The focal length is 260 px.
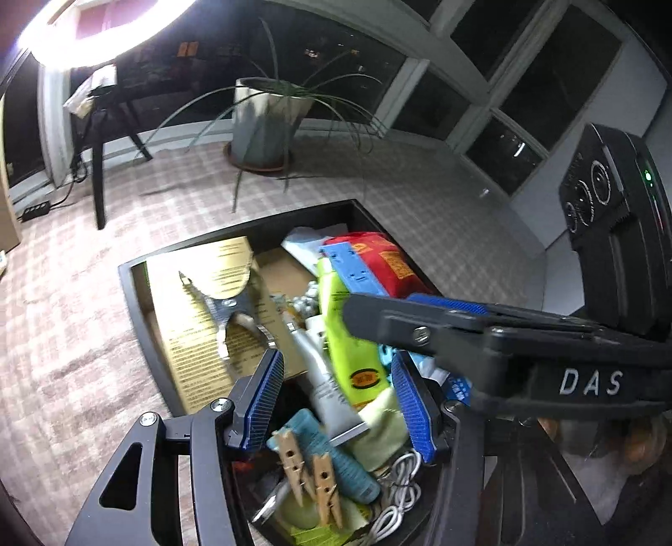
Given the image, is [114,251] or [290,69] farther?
[290,69]

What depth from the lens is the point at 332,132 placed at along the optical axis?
0.623 m

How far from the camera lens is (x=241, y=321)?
0.158 metres

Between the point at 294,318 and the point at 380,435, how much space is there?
5.09 inches

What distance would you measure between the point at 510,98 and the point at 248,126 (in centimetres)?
136.0

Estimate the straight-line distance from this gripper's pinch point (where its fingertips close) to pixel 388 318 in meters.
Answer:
0.050

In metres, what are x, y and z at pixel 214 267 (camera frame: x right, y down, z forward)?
(-0.094, -0.013, 0.183)

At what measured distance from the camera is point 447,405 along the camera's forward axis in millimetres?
73

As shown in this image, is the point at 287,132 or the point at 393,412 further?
the point at 287,132

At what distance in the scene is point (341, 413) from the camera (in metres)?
0.166

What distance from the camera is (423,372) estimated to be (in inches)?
8.46

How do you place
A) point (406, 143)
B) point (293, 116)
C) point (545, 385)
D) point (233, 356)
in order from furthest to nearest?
point (406, 143), point (293, 116), point (233, 356), point (545, 385)

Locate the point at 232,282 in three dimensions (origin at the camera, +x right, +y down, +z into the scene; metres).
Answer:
(-0.075, -0.001, 0.177)

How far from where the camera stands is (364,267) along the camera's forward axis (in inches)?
9.48

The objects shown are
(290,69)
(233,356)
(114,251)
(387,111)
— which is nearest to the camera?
(233,356)

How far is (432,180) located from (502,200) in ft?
2.206

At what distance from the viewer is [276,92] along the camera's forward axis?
33.0cm

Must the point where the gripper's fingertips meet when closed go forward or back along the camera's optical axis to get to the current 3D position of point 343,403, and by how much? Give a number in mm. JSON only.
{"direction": "forward", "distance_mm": 40}

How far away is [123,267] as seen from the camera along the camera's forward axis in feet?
0.576

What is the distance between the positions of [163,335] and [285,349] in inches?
3.48

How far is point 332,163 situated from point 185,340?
0.472 meters

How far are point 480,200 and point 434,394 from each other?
3.168 ft

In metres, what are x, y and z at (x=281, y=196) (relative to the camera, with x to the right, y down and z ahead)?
(-0.086, -0.138, 0.383)

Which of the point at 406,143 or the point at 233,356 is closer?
the point at 233,356

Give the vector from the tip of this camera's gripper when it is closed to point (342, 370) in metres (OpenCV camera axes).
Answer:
(0.005, 0.030, 0.055)

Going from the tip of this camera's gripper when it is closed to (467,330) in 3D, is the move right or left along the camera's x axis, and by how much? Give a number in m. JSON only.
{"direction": "right", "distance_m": 0.039}

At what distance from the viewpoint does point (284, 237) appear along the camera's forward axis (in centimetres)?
31.1
